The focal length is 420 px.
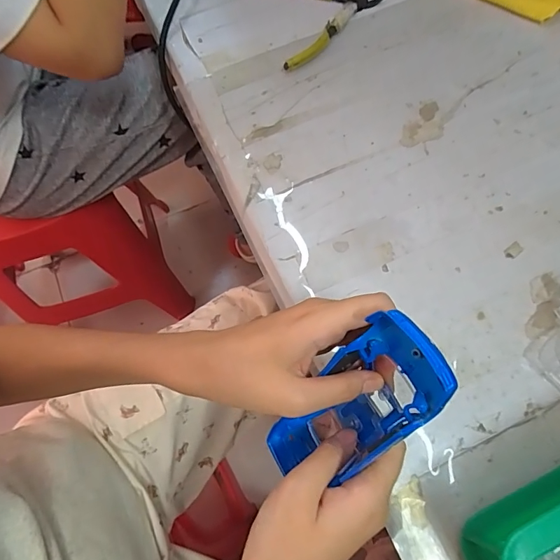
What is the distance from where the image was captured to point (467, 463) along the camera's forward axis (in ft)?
0.955

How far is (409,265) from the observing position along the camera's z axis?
351 mm

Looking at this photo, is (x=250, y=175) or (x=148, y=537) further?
(x=148, y=537)

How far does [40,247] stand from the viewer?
71.0cm

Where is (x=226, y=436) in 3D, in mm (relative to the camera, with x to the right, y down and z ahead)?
(-69, 201, 538)

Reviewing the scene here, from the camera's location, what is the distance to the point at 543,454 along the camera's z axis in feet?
0.960

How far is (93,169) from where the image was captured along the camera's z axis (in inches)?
24.02

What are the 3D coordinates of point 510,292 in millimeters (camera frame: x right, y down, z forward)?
(185, 10, 338)

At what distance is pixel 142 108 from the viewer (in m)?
0.584

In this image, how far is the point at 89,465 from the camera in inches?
16.52

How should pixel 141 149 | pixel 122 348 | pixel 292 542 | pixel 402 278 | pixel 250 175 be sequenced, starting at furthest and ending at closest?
pixel 141 149 → pixel 250 175 → pixel 402 278 → pixel 122 348 → pixel 292 542

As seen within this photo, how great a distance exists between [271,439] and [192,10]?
45.6 cm

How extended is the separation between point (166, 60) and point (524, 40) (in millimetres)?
379

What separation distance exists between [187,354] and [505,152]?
0.340 meters

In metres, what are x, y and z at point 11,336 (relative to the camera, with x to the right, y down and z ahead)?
(-0.207, 0.044, 0.325)

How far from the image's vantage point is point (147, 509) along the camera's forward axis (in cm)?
44.9

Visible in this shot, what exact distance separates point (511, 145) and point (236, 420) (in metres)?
0.435

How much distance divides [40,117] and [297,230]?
423 millimetres

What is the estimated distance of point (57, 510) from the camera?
1.216 ft

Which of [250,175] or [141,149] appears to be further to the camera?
[141,149]

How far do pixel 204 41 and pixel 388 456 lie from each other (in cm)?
43.9

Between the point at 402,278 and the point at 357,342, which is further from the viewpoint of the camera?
the point at 402,278

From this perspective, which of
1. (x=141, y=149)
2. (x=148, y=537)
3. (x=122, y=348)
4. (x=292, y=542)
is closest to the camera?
(x=292, y=542)
